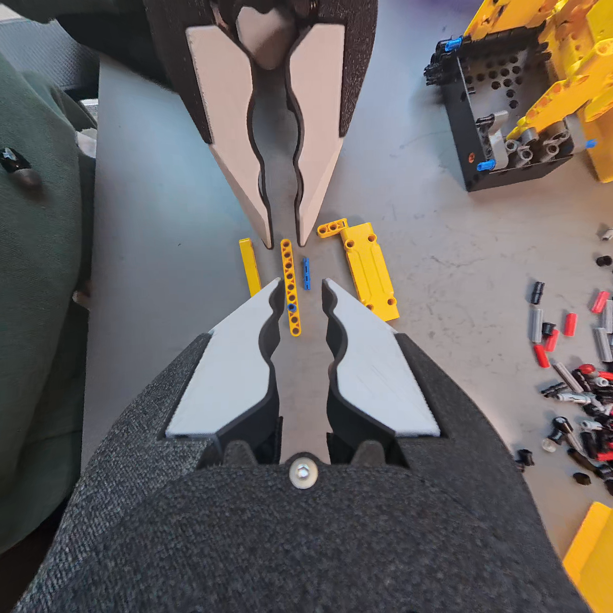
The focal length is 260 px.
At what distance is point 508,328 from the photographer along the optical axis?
7.29 inches

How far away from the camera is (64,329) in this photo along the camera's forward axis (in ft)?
0.616

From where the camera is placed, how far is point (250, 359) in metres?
0.083

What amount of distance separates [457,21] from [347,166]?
14.9cm

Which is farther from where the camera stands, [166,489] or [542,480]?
[542,480]

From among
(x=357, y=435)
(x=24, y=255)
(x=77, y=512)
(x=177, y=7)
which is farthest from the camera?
(x=24, y=255)

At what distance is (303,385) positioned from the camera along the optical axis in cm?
18.7

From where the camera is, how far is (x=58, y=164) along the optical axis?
0.536 feet

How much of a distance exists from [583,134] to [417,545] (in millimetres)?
245

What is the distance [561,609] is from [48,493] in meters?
0.284

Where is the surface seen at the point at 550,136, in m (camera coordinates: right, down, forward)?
(0.150, -0.104, 0.158)

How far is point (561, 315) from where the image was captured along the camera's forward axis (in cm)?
18.4

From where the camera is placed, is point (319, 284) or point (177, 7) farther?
point (319, 284)

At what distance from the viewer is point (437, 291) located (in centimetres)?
18.9

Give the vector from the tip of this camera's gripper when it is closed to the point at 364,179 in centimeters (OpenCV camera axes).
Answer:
(4.5, -8.4, 4.6)

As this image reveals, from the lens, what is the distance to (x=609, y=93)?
0.146 meters

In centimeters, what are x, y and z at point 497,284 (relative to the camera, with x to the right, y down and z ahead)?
(13.9, -1.6, 18.8)

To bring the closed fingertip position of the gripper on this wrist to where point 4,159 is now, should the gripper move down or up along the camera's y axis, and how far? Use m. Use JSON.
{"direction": "up", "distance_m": 0.066}

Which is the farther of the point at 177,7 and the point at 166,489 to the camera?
the point at 177,7

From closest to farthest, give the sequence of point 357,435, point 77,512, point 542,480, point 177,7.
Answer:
point 77,512 → point 357,435 → point 177,7 → point 542,480

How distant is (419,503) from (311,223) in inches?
5.77

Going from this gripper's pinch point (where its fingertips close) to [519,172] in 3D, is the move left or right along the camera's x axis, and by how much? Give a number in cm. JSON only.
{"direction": "right", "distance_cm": 14.6}

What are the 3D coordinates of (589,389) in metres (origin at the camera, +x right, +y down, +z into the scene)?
(0.193, 0.056, 0.175)

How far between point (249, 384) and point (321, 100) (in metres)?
0.132

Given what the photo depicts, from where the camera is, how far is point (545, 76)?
17.4cm

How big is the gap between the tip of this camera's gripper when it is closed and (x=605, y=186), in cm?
23.6

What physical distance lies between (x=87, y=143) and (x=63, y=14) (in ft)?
0.296
